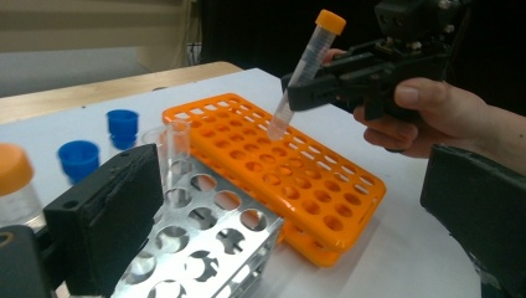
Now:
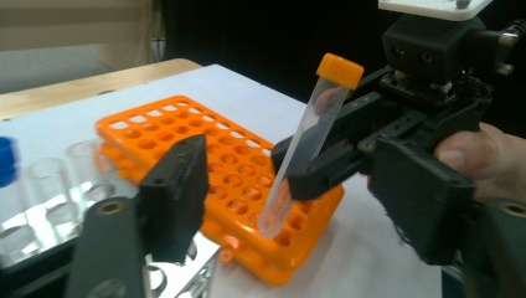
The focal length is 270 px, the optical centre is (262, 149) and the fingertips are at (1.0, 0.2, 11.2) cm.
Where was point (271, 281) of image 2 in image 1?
[318, 262]
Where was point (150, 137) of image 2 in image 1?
[209, 127]
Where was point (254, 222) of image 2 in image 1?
[306, 208]
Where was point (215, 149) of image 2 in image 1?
[265, 143]
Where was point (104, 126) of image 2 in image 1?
[170, 115]
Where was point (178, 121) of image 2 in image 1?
[231, 115]
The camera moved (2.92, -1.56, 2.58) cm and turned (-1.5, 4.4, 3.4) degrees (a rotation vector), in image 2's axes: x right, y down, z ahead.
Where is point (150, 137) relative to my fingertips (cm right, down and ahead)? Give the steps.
Same point in image 1: (209, 127)
Lens distortion: small
Without the rotation = (209, 127) rotated by (1.5, -4.4, -3.4) degrees = (185, 123)
Shift in x = 185 - 150 = 35 px
Pixels from centre = 185 - 262 = -77 px
Depth = (focal length * move right - pixels from centre * move ahead) / shift = (270 * 2.92 - (-77) * 2.58) / 35 = (788.4 - (-198.66)) / 35 = 987.06 / 35 = 28.2 cm
Right of the camera = (x - centre x) * depth / focal length = (150 - 262) * 28.2 / 270 = -11.7 cm
Down from the camera = (y - centre y) * depth / focal length = (137 - 149) * 28.2 / 270 = -1.3 cm
From the fingertips = (right, down, depth) - fingertips = (-11.7, -1.3, 28.2) - (1.0, 0.2, 11.2) = (-12.7, -1.5, 17.0) cm
Between the fingers? no
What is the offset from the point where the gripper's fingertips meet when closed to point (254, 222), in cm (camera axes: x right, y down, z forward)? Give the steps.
Same point in image 1: (306, 208)
Lens distortion: small
Without the rotation = (306, 208) rotated by (1.5, -4.4, -3.4) degrees = (288, 198)
Shift in x = 288 - 254 = 34 px
Pixels from centre = 288 - 262 = 26 px
Depth = (focal length * move right - pixels from centre * move ahead) / shift = (270 * 2.92 - 26 * 2.58) / 34 = (788.4 - 67.08) / 34 = 721.32 / 34 = 21.2 cm
Right of the camera = (x - centre x) * depth / focal length = (254 - 262) * 21.2 / 270 = -0.6 cm
Down from the camera = (y - centre y) * depth / focal length = (222 - 149) * 21.2 / 270 = 5.7 cm
From the fingertips = (right, down, depth) - fingertips = (-0.6, 5.7, 21.2) - (1.0, 0.2, 11.2) = (-1.6, 5.5, 10.0) cm
Between the fingers? no
